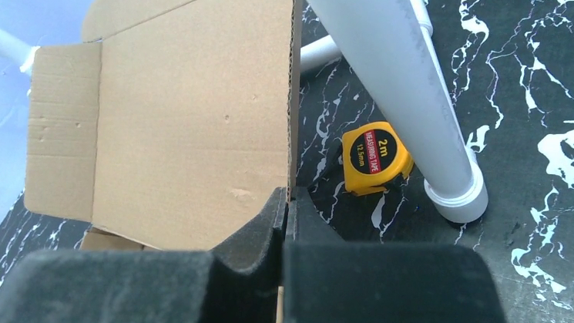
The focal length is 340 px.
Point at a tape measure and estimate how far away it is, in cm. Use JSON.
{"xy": [377, 162], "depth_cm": 26.5}
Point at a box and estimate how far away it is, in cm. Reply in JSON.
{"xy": [162, 147], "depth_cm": 24.8}
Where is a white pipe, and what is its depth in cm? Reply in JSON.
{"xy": [375, 31], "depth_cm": 9.3}
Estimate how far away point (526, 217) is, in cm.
21.4
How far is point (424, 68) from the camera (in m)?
0.111
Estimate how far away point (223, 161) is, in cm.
20.8
